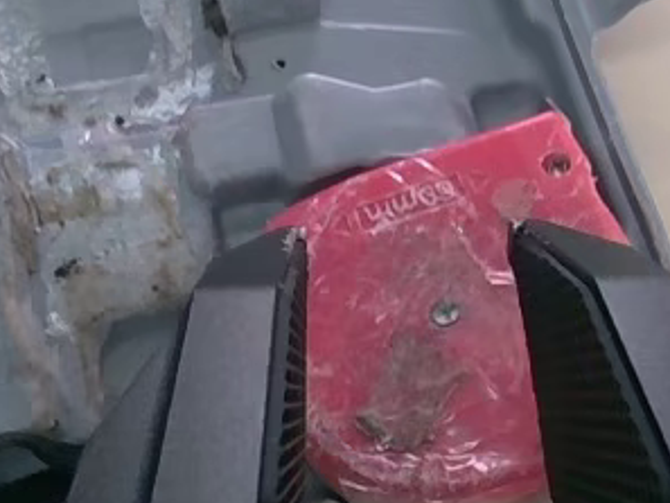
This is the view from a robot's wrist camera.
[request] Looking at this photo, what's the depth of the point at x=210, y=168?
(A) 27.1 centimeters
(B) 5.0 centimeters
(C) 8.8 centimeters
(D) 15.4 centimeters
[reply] D
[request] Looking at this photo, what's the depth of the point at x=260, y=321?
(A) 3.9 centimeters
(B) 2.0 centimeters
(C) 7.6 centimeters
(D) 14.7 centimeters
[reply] C
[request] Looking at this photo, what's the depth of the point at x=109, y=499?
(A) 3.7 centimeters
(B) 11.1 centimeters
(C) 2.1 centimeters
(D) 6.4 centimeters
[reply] D
